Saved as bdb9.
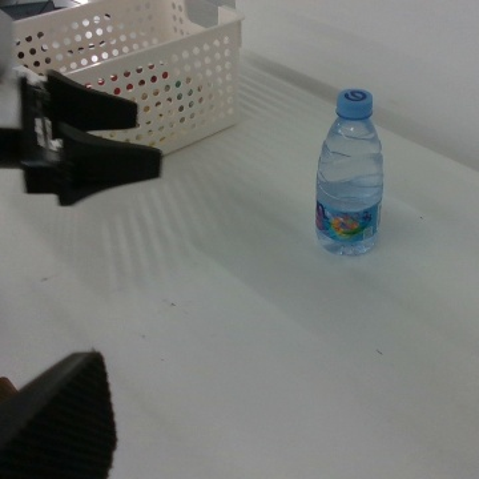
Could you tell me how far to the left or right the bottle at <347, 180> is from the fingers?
3.0 cm to the right

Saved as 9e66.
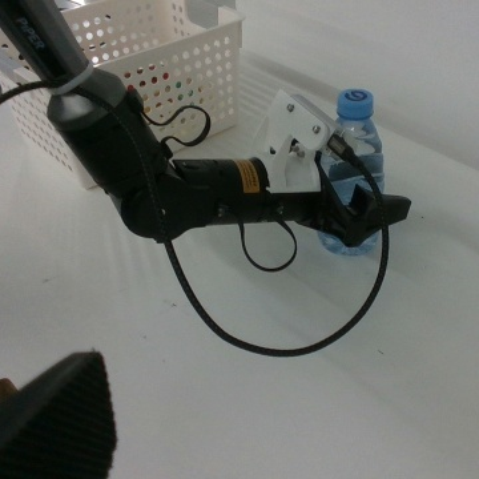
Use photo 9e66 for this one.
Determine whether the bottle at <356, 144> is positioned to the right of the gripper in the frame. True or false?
true

